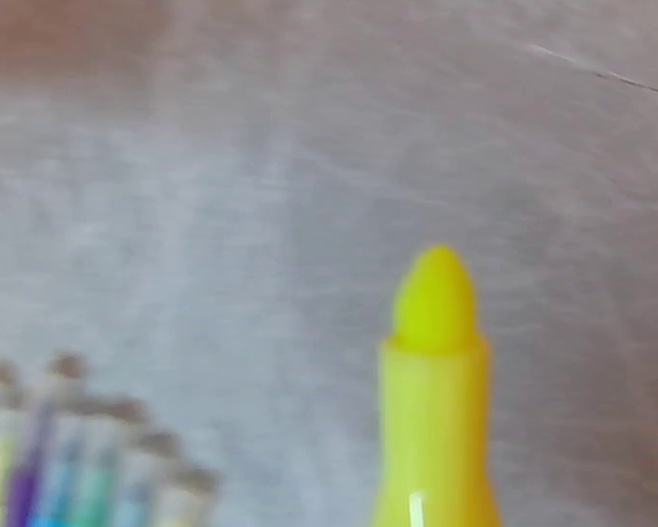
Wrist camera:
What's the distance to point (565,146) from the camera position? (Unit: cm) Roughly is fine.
20 cm, roughly.
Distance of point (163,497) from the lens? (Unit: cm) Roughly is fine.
That's 19 cm.
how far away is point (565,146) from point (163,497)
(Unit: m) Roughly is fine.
It's about 0.17 m.
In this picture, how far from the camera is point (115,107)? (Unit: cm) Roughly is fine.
I'd say 24 cm.
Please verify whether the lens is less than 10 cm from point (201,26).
no
